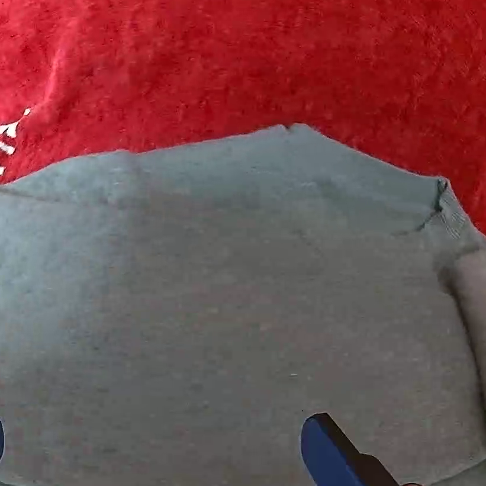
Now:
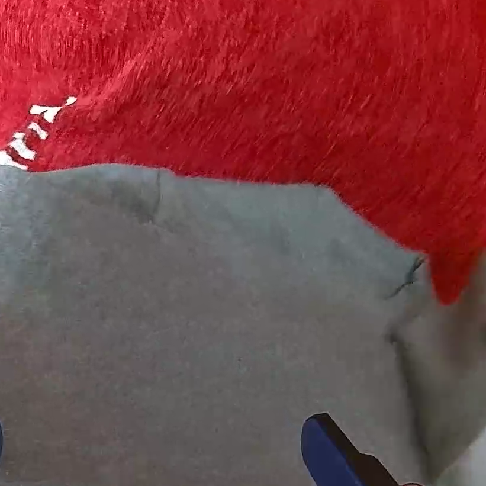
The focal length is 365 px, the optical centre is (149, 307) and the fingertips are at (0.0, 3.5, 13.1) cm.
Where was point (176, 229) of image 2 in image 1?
[133, 207]
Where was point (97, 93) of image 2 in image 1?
[42, 98]
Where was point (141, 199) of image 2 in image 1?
[94, 185]
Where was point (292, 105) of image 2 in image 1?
[224, 48]
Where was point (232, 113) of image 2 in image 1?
[169, 76]
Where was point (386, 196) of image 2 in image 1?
[373, 119]
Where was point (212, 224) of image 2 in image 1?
[173, 192]
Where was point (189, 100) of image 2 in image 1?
[121, 77]
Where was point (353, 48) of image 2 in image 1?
out of view
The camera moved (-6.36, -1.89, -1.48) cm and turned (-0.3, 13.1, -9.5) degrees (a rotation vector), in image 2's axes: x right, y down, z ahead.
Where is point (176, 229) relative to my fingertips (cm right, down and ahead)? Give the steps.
In image 1: (133, 207)
Lens distortion: small
Corrected for the turn = (133, 207) rotated by (0.3, -13.1, 9.5) degrees = (65, 193)
Parallax in x = 65 - 176 = -111 px
Pixels from centre = 65 - 149 = -84 px
Depth = (focal length * move right - pixels from centre * move ahead) / parallax = (365 * (-6.36) - (-84) * (-1.48)) / (-111) = (-2321.4 - 124.32) / (-111) = -2445.72 / (-111) = 22.0 cm
Right of the camera = (x - centre x) * depth / focal length = (176 - 149) * 22.0 / 365 = 1.6 cm
Down from the camera = (y - centre y) * depth / focal length = (229 - 307) * 22.0 / 365 = -4.7 cm
From the fingertips = (right, down, depth) - fingertips = (1.6, -4.7, 22.0) - (0.0, 3.5, 13.1) = (1.6, -8.2, 8.9) cm
Between the fingers? no
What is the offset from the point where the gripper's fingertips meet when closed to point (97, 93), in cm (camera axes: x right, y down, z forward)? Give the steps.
In image 1: (42, 98)
Lens distortion: significant, but it mostly cancels in the depth
Corrected for the turn = (42, 98) rotated by (0.3, -13.1, 9.5) degrees = (-16, 53)
Parallax in x = -16 - 97 = -113 px
Pixels from centre = -16 - 149 = -165 px
Depth = (focal length * move right - pixels from centre * move ahead) / parallax = (365 * (-6.36) - (-165) * (-1.48)) / (-113) = (-2321.4 - 244.2) / (-113) = -2565.6 / (-113) = 22.7 cm
Right of the camera ≈ -3.8 cm
Down from the camera ≈ -15.3 cm
From the fingertips = (right, down, depth) - fingertips = (-3.8, -15.3, 22.7) - (0.0, 3.5, 13.1) = (-3.8, -18.8, 9.6) cm
Between the fingers? no
